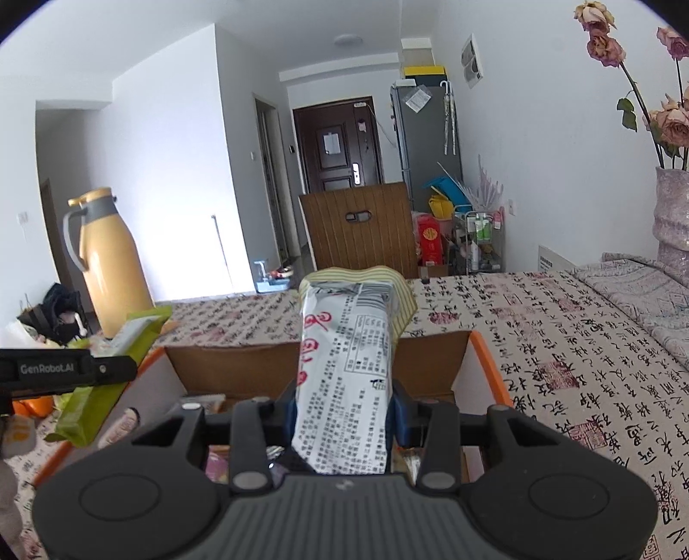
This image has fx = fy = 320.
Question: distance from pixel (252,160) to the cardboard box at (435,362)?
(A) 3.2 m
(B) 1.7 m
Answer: (A) 3.2 m

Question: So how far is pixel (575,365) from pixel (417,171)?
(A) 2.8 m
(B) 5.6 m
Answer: (A) 2.8 m

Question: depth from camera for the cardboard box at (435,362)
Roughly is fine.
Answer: 0.3 m

